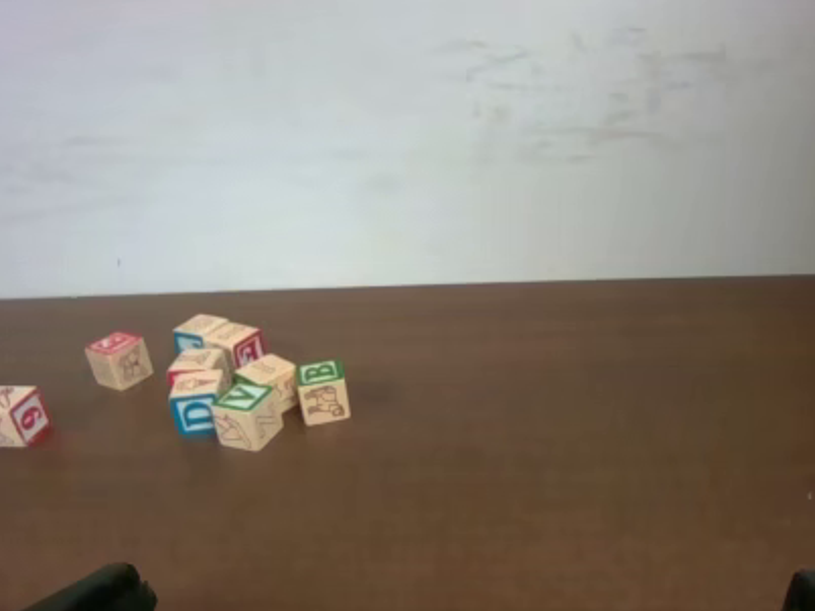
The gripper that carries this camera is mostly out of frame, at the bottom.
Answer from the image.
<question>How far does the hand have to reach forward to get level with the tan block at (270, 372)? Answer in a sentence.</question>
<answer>Along where the gripper points, the separation between its tips and the tan block at (270, 372) is 12.7 inches.</answer>
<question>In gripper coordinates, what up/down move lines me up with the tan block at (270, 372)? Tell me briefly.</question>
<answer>It's 4.7 inches down in the gripper's frame.</answer>
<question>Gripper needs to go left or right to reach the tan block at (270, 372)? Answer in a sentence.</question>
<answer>The side of the gripper that the tan block at (270, 372) is on is the left.</answer>
